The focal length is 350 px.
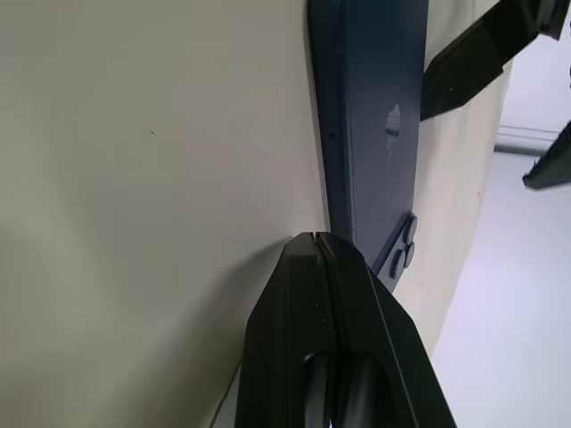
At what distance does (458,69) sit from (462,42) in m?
0.01

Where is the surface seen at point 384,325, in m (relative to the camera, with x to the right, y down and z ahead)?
(0.018, 0.019, 0.060)

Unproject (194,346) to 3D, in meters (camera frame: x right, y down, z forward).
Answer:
(-0.018, 0.029, 0.075)

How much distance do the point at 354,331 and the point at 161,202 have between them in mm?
40

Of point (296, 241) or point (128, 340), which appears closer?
point (128, 340)

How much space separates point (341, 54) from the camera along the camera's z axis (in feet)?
0.26

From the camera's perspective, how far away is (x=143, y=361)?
0.215 feet

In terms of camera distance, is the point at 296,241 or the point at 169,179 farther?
the point at 296,241

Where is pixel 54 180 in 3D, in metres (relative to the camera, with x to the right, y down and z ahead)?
(-0.031, -0.004, 0.047)

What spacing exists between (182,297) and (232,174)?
27mm

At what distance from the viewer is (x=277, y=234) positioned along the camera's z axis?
3.61 inches

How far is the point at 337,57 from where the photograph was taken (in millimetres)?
81

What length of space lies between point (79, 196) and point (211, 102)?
2.8 centimetres

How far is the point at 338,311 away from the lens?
0.06 meters

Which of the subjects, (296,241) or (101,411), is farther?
(296,241)

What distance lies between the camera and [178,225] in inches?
2.60

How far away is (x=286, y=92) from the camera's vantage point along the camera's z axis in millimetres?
79

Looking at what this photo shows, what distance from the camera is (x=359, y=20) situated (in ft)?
0.27

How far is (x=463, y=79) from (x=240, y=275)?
5.38 inches

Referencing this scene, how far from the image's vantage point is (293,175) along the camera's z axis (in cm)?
9.1

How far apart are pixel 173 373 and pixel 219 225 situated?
32 mm
